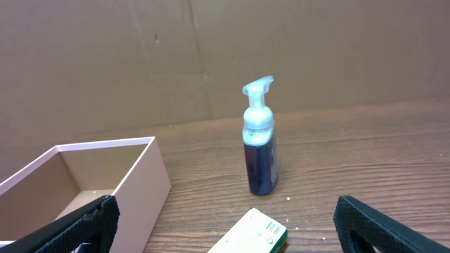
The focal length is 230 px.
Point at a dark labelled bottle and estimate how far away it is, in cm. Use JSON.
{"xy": [258, 131], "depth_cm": 30.9}
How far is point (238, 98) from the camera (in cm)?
61.6
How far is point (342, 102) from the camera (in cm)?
59.6
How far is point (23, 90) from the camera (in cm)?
65.8
